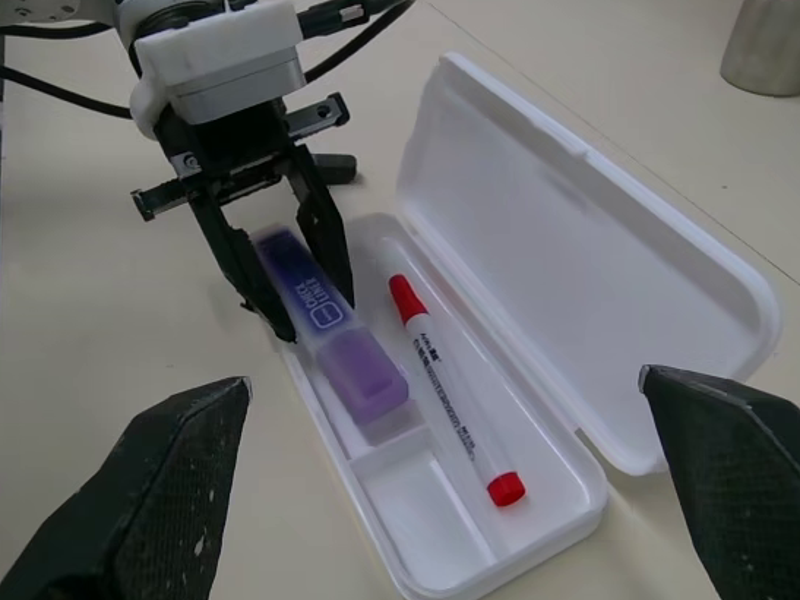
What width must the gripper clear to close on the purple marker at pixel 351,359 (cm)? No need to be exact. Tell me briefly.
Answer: Just about 3 centimetres.
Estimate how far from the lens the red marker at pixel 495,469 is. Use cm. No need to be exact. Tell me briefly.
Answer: Roughly 23 centimetres from the viewpoint.
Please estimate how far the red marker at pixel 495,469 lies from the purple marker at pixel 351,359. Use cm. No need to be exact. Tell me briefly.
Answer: About 7 centimetres, straight-line.
